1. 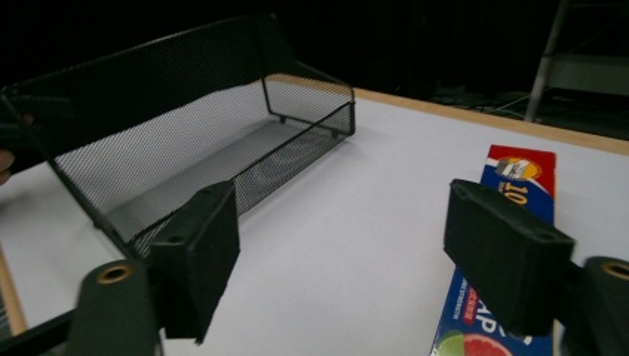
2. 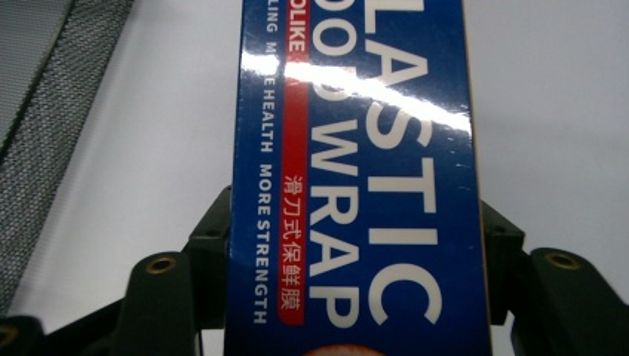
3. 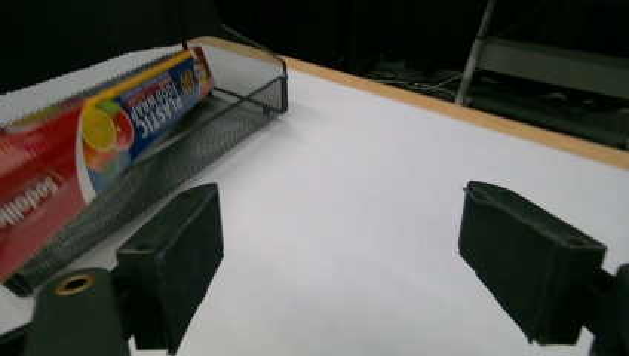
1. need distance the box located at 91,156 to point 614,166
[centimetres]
48.4
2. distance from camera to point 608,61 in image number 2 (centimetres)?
24.0
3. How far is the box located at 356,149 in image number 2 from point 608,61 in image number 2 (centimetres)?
28.2
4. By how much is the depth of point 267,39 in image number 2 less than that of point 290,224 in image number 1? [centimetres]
25.1
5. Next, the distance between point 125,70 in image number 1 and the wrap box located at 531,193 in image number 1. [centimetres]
42.0
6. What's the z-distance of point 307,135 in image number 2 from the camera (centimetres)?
7.1
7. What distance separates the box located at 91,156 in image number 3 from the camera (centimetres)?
21.2
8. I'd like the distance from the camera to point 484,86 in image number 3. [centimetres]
192.8
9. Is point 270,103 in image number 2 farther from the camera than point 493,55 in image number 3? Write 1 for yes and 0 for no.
0
